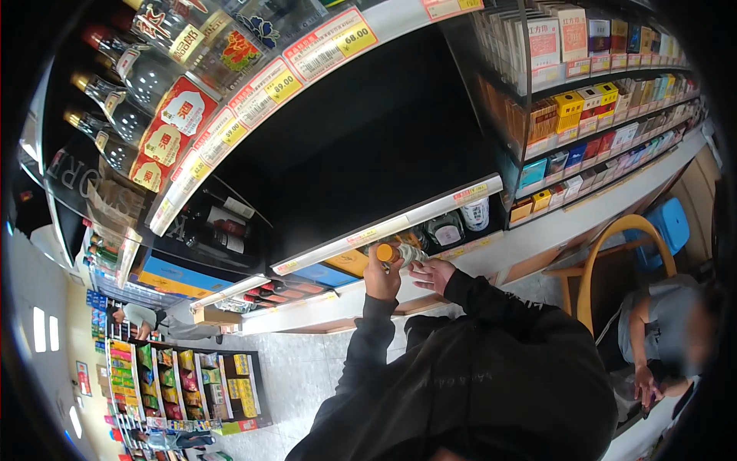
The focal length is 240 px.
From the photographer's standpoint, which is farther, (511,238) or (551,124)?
(511,238)

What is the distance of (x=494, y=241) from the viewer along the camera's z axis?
625 mm

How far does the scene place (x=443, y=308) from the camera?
1435 mm

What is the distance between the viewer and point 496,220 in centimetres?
58.4

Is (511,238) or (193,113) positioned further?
(511,238)

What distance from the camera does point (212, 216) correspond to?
1.614ft

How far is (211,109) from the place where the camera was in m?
0.179

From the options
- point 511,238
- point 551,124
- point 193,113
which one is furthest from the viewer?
point 511,238

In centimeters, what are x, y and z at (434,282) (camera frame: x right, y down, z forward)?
(15.9, 12.5, 56.0)

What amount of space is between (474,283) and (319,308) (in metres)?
0.614

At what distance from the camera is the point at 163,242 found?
0.398m

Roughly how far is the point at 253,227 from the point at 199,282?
23.4cm

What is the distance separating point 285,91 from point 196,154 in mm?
132

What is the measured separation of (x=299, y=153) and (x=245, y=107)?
48.8 cm

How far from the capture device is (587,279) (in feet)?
1.676

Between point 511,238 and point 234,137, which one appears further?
point 511,238

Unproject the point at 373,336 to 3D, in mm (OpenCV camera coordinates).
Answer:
(7, 197, 420)

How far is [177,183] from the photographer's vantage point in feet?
0.746

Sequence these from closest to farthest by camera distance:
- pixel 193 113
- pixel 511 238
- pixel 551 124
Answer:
1. pixel 193 113
2. pixel 551 124
3. pixel 511 238

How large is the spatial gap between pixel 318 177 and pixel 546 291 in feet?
4.552

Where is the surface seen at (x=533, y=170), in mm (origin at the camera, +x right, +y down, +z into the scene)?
(324, -123, 375)

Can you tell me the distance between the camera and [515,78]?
0.643 ft

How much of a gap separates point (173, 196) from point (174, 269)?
1.133ft
